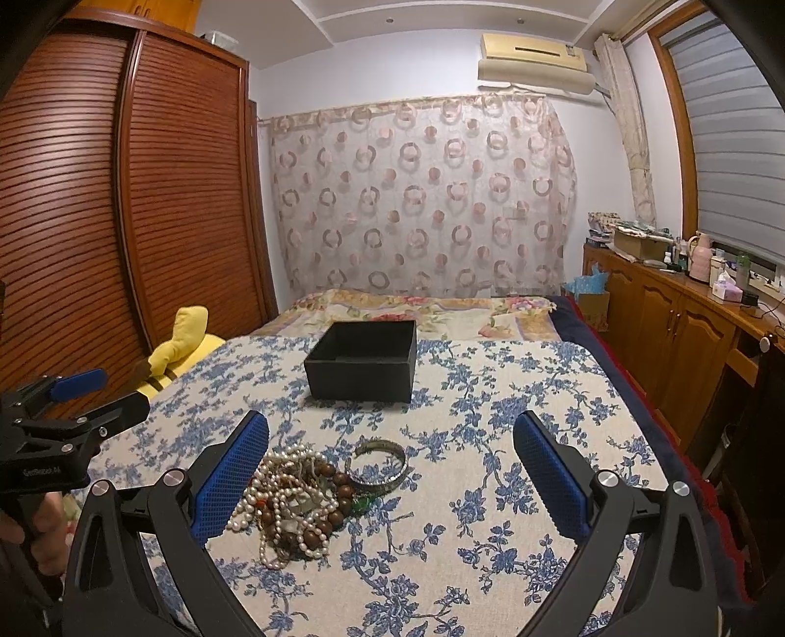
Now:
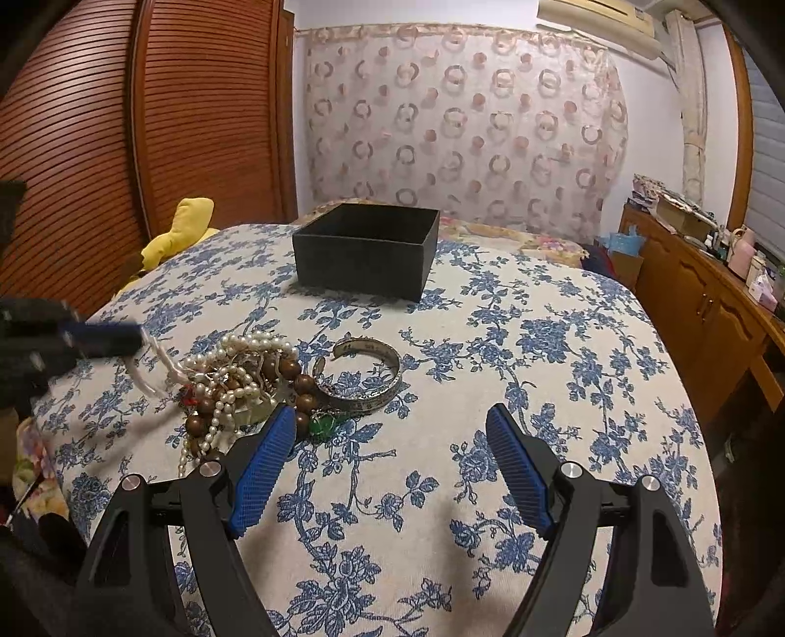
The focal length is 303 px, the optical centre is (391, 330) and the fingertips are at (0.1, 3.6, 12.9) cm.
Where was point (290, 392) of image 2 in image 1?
[330, 485]
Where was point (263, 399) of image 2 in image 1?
[311, 493]
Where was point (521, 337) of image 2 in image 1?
[491, 417]
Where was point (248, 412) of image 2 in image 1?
[302, 504]
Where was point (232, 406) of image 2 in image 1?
[285, 502]
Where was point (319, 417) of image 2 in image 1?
[357, 499]
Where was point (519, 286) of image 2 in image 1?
[487, 373]
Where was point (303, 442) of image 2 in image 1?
[348, 517]
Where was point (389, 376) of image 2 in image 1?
[399, 464]
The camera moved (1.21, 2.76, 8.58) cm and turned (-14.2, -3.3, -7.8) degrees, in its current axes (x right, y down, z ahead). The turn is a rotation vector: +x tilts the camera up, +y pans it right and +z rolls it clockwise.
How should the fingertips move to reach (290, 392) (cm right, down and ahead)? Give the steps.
Match in image 1: (330, 485)
Lens distortion: too large to triangulate
Depth by eye ~ 18.0 cm
Right of the camera ~ -6.3 cm
Down from the camera ~ 3.9 cm
Offset = (right, down, depth) - fingertips = (-6.3, 3.9, 18.0) - (0.1, 3.6, 12.9) = (-6.4, 0.3, 5.1) cm
Between the fingers? no
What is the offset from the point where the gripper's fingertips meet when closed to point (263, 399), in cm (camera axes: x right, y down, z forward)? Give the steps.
Match in image 1: (311, 493)
Lens distortion: too large to triangulate
Depth by eye ~ 17.2 cm
Right of the camera ~ -7.9 cm
Down from the camera ~ 4.2 cm
Offset = (right, down, depth) - fingertips = (-7.9, 4.2, 17.2) - (0.1, 3.6, 12.9) = (-8.0, 0.6, 4.3) cm
Between the fingers? no
